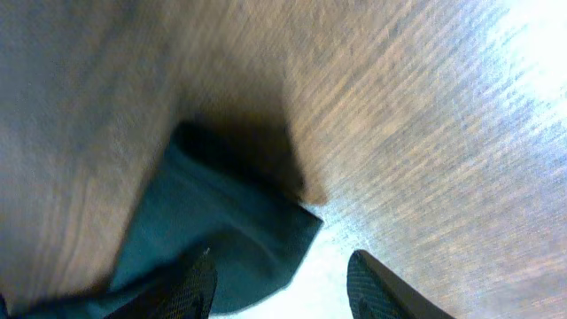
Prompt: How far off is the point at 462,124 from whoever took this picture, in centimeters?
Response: 9.4 centimeters.

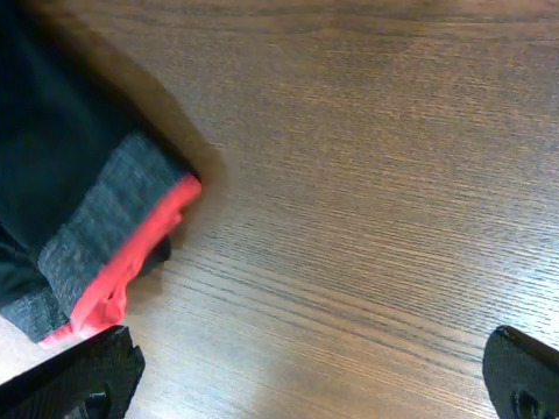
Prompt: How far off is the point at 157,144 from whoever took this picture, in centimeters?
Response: 22.6 centimeters.

